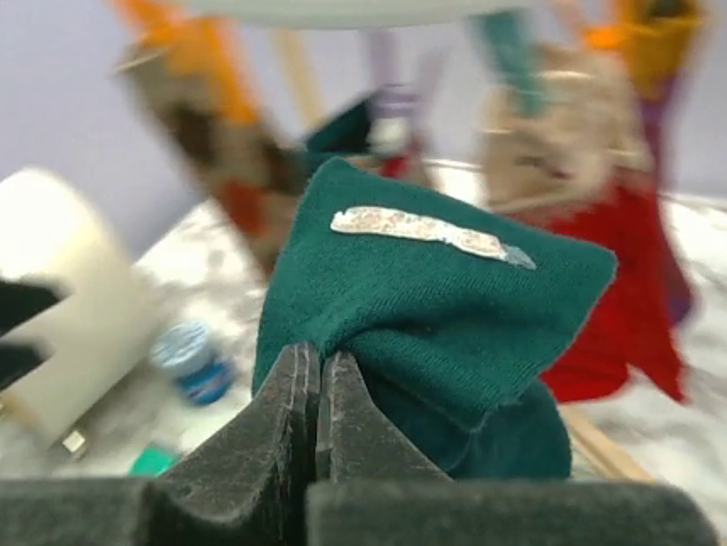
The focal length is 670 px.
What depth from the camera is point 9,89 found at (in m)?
0.815

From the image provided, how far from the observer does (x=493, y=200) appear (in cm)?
36.3

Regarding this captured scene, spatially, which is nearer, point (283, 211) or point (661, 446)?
point (283, 211)

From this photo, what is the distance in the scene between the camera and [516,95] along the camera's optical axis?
0.319 metres

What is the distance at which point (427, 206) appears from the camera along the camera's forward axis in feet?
0.534

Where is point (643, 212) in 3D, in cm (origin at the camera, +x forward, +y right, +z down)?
(38.0, 15.9, -3.4)

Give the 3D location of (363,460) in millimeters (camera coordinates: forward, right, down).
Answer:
(82, 0, 23)

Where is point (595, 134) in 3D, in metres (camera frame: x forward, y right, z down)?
(0.333, 0.116, -0.069)

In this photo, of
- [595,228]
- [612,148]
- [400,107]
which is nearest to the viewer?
[400,107]

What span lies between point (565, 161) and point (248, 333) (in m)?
0.512

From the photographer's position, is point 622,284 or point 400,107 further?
point 622,284

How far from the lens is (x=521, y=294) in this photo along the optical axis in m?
0.149

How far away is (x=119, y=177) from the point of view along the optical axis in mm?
965

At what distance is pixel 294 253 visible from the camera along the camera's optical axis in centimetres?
16.0

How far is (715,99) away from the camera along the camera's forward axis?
0.669 metres

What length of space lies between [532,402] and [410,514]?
0.440 feet

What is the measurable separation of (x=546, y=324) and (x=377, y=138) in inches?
6.98

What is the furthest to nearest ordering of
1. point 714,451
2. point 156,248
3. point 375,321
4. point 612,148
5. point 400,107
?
point 156,248 > point 714,451 > point 612,148 > point 400,107 > point 375,321

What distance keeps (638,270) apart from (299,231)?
300 mm

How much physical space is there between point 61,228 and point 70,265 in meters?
0.037

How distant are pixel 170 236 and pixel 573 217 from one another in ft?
2.371

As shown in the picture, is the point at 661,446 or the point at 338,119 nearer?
the point at 338,119

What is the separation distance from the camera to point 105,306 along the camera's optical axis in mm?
647
